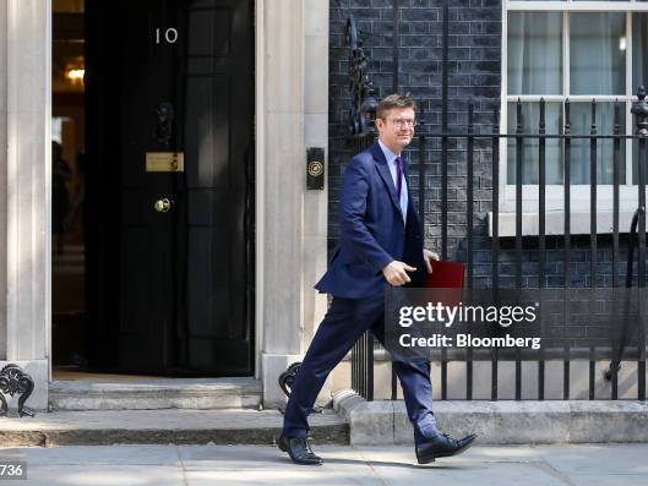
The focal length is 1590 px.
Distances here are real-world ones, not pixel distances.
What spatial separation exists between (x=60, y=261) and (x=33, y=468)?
44.4 ft

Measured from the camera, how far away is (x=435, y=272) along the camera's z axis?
803cm

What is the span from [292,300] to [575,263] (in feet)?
5.81

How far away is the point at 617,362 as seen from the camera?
30.4 ft

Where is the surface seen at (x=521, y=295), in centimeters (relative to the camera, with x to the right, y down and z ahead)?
(115, 31, 922)

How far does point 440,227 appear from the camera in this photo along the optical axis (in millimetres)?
9550

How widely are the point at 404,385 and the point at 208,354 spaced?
7.87 ft

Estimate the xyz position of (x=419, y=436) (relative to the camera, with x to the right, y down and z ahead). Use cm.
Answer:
(48, 97, 792)

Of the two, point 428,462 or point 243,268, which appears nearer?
point 428,462

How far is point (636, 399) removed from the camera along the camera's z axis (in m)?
9.26

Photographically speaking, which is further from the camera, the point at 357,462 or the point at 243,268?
the point at 243,268

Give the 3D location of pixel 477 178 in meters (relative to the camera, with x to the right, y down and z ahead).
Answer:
(0.93, -0.39, 9.64)

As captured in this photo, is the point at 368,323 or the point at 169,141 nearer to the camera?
the point at 368,323

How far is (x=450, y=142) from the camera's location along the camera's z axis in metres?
9.61

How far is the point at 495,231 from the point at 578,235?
99 cm

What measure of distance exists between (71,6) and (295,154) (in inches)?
365

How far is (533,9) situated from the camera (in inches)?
392

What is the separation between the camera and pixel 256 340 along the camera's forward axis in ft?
32.2

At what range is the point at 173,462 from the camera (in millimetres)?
8185

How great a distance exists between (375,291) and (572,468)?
1.41m

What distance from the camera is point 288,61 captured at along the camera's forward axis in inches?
368
